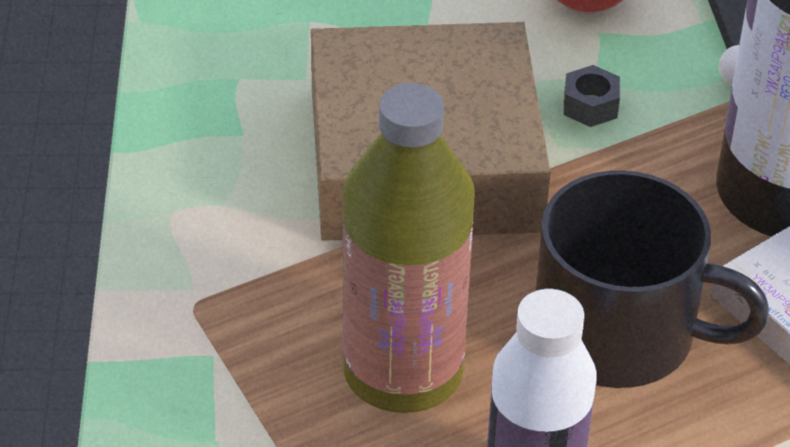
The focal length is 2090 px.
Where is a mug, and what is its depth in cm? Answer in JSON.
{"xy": [638, 250], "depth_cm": 114.0}
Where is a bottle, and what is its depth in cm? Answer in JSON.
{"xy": [543, 377], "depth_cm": 95.6}
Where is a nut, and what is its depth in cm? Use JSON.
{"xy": [595, 87], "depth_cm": 125.3}
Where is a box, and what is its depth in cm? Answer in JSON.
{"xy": [473, 114], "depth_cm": 117.1}
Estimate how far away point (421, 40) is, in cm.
121.4
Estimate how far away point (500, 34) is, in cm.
121.9
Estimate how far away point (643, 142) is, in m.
1.229
